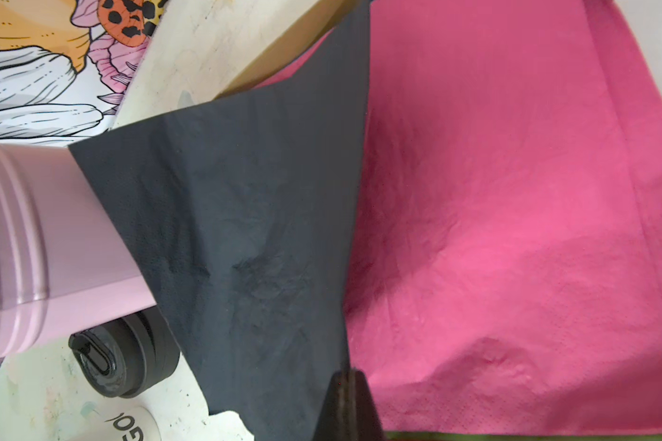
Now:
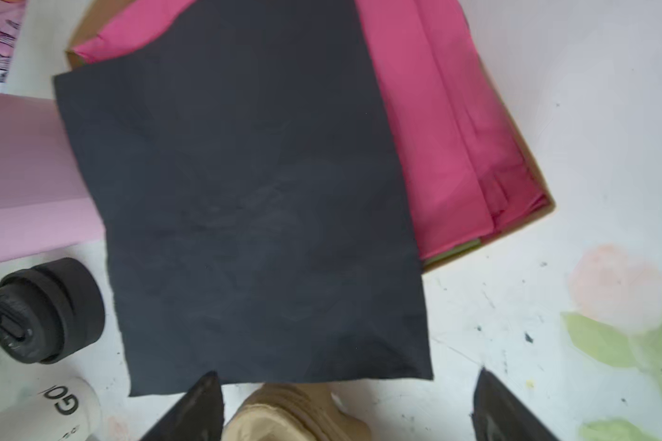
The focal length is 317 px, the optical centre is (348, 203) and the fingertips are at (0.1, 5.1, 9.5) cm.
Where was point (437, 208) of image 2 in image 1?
[619, 364]
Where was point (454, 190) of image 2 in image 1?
[647, 348]
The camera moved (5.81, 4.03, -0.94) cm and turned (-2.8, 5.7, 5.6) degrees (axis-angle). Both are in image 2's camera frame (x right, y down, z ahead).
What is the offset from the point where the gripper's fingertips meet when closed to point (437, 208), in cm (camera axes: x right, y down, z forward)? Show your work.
Match in image 1: (619, 364)
Lens distortion: small
Without the rotation = (619, 364) rotated by (2.8, -5.7, -5.6) degrees = (576, 311)
Parallax in x = 576 − 437 = 139 px
Pixels from centre = 576 − 348 = 228 px
Depth = (focal length × move right − pixels from centre × move ahead) / parallax = (317 × 5.81 − 228 × (-0.94)) / 139 = (1841.77 − (-214.32)) / 139 = 2056.09 / 139 = 14.8 cm
Right of the camera = (x − centre x) × depth / focal length = (437 − 348) × 14.8 / 317 = 4.2 cm
Down from the camera = (y − centre y) × depth / focal length = (208 − 203) × 14.8 / 317 = 0.2 cm
From the fingertips = (right, down, depth) − fingertips = (4.2, 0.2, 14.8) − (0.1, 5.1, 9.5) = (4.1, -4.9, 5.3) cm
Between the fingers? no
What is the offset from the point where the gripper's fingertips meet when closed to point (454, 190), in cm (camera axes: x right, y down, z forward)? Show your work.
Match in image 1: (647, 348)
Lens distortion: small
Without the rotation = (647, 348) rotated by (2.8, -5.7, -5.6) degrees = (598, 293)
Parallax in x = 598 − 454 = 144 px
Pixels from centre = 598 − 348 = 250 px
Depth = (focal length × move right − pixels from centre × move ahead) / parallax = (317 × 5.81 − 250 × (-0.94)) / 144 = (1841.77 − (-235)) / 144 = 2076.77 / 144 = 14.4 cm
Right of the camera = (x − centre x) × depth / focal length = (454 − 348) × 14.4 / 317 = 4.8 cm
Down from the camera = (y − centre y) × depth / focal length = (190 − 203) × 14.4 / 317 = -0.6 cm
From the fingertips = (right, down, depth) − fingertips = (4.8, -0.6, 14.4) − (0.1, 5.1, 9.5) = (4.7, -5.7, 4.9) cm
Between the fingers? no
